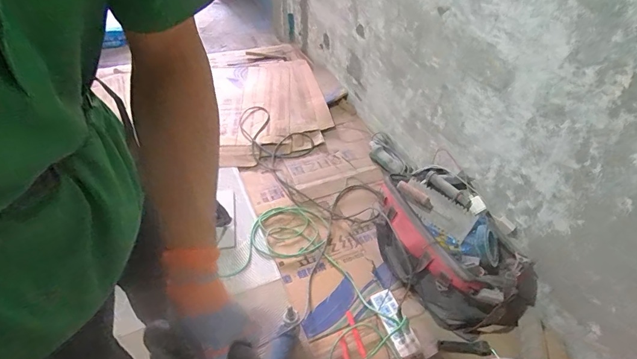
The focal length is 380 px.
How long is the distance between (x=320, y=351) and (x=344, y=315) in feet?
0.459

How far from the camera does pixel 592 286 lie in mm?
971

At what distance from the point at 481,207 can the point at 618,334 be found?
1.547ft

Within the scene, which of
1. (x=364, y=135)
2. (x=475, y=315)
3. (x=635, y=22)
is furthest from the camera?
(x=364, y=135)

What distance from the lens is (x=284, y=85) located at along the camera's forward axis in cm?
210.5

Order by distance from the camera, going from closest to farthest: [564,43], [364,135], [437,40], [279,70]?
1. [564,43]
2. [437,40]
3. [364,135]
4. [279,70]

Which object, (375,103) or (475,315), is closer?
(475,315)

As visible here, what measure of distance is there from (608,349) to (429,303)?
48.4cm

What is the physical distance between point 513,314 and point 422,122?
2.510 ft

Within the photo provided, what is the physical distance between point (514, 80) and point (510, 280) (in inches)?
22.54

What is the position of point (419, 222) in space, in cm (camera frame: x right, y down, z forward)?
(31.8, 13.6, 117.6)

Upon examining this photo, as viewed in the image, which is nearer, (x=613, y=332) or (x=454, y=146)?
(x=613, y=332)

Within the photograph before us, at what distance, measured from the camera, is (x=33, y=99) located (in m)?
0.262

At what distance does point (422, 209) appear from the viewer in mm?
1223

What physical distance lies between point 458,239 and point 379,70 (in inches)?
34.20

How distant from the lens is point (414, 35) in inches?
54.92

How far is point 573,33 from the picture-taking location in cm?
85.6

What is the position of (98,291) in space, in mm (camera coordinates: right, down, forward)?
(-282, 145, 525)

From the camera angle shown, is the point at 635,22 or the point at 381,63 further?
the point at 381,63

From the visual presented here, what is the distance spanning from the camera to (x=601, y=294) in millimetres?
953

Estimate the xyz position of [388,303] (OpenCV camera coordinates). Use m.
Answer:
(0.230, 0.401, 1.228)

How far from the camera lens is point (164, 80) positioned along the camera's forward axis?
377mm

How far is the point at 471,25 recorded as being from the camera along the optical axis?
112.8cm
